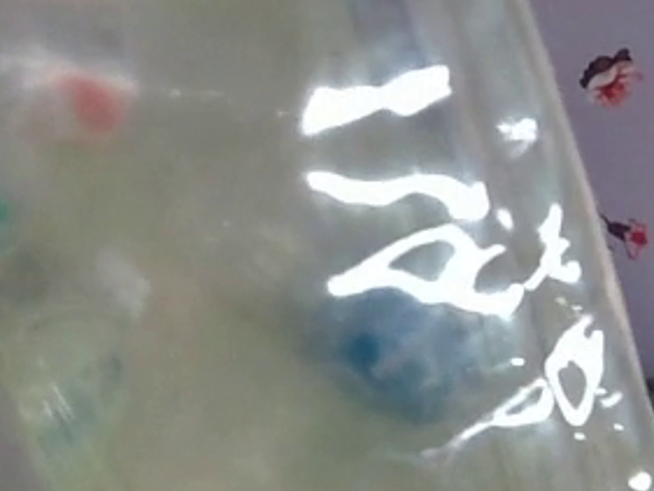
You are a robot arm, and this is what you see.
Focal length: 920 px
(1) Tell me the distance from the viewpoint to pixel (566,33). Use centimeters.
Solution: 67.0
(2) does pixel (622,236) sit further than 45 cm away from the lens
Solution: yes
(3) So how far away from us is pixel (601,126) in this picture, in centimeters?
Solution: 68.8
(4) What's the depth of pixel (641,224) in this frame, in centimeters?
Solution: 70.5
